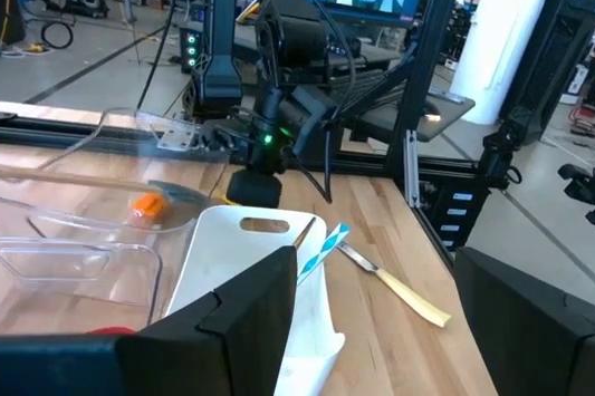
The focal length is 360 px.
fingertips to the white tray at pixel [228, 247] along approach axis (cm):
28
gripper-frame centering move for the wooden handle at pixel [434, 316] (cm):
right 9; down 22
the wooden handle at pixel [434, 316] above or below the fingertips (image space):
below
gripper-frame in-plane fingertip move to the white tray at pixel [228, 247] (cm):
left 15; down 14
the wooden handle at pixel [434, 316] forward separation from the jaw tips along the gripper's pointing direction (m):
0.25
